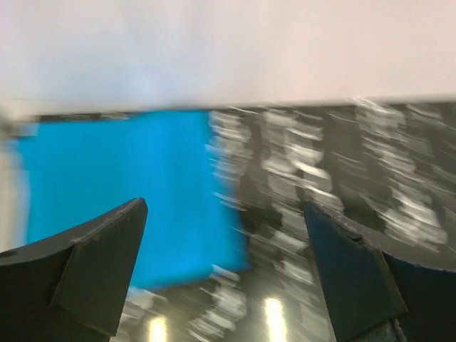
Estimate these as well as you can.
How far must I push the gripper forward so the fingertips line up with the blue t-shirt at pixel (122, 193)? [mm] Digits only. 124
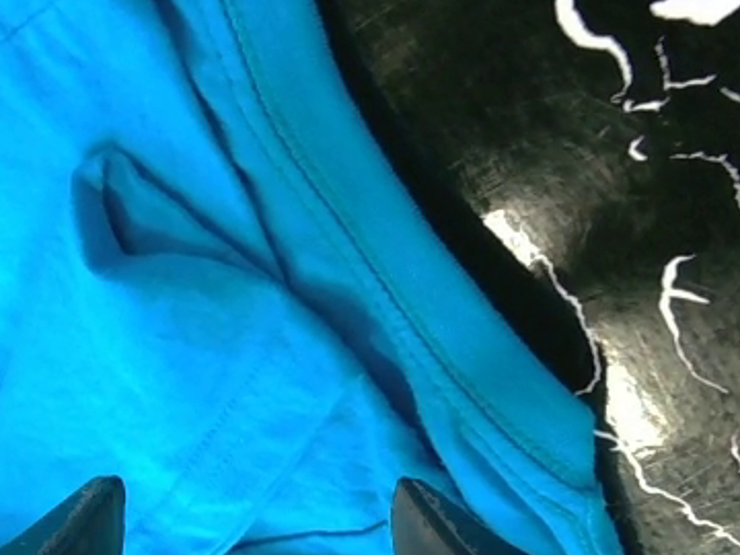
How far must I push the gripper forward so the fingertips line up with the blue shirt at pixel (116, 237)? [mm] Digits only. 57
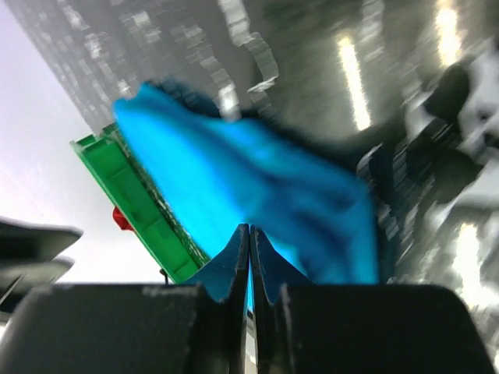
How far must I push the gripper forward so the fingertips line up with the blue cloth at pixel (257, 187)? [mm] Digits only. 20
